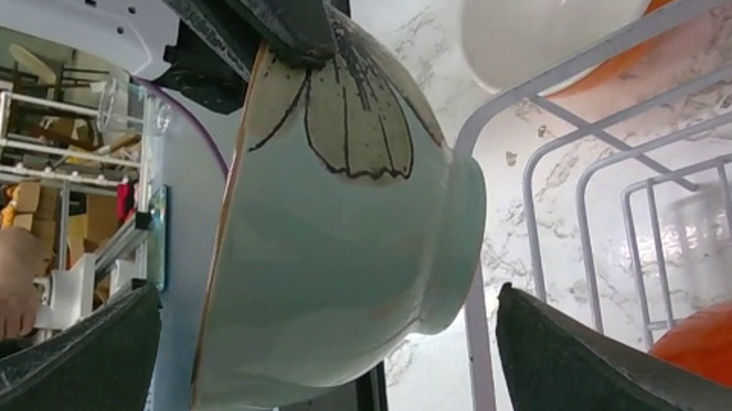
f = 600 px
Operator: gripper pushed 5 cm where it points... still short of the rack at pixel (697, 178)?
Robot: yes
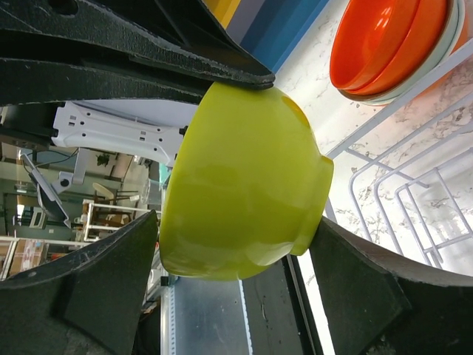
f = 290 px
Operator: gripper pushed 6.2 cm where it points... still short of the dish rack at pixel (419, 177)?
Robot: yes
